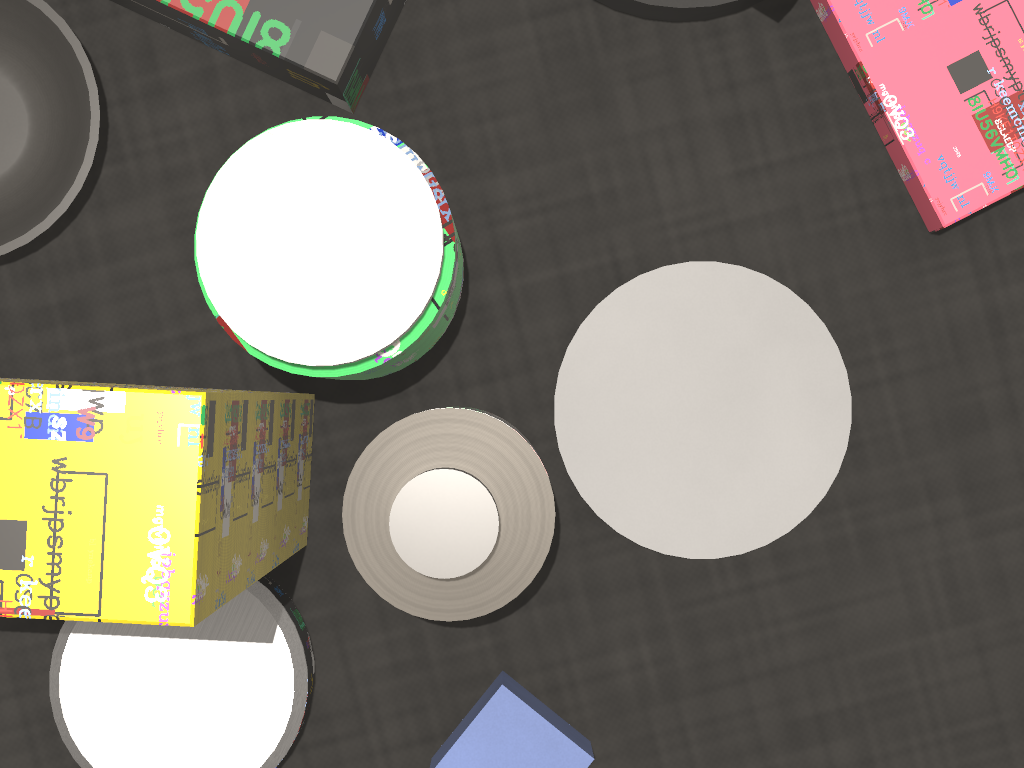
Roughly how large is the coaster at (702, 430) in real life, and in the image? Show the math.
Real span ~ 10.1 cm
Edges: (702, 262), (702, 558)
Apparent span = 558 - 262 = 296 px
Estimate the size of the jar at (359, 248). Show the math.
Real span ~ 7.6 cm
Edges: (194, 248), (460, 248)
Apparent span = 460 - 194 = 266 px
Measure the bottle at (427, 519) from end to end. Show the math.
Real span ~ 6.2 cm
Edges: (346, 542), (550, 486)
Apparent span = sqrt((550 - 346)**2 + (542 - 486)**2) = 212 px
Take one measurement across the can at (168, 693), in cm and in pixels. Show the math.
Real span ~ 8.6 cm
Edges: (55, 720), (313, 661)
Apparent span = sqrt((313 - 55)**2 + (720 - 661)**2) = 265 px
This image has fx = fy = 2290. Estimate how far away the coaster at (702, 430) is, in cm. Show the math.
Distance = focal length * real span / apparent span = 2290 * 10.1 / 296 = 78.1 cm
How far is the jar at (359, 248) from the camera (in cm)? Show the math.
Distance = focal length * real span / apparent span = 2290 * 7.6 / 266 = 65.4 cm
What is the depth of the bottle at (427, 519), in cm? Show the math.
Distance = focal length * real span / apparent span = 2290 * 6.2 / 212 = 67.0 cm
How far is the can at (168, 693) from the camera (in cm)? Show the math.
Distance = focal length * real span / apparent span = 2290 * 8.6 / 265 = 74.3 cm
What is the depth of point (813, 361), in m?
0.781
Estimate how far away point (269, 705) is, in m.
0.749
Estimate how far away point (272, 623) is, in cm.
74.9
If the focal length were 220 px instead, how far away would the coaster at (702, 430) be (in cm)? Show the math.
Distance = focal length * real span / apparent span = 220 * 10.1 / 296 = 7.5 cm
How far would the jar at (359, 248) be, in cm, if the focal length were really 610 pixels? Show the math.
Distance = focal length * real span / apparent span = 610 * 7.6 / 266 = 17.4 cm
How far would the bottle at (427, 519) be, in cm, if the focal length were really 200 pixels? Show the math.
Distance = focal length * real span / apparent span = 200 * 6.2 / 212 = 5.8 cm
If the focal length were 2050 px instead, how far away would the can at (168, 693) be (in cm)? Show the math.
Distance = focal length * real span / apparent span = 2050 * 8.6 / 265 = 66.5 cm
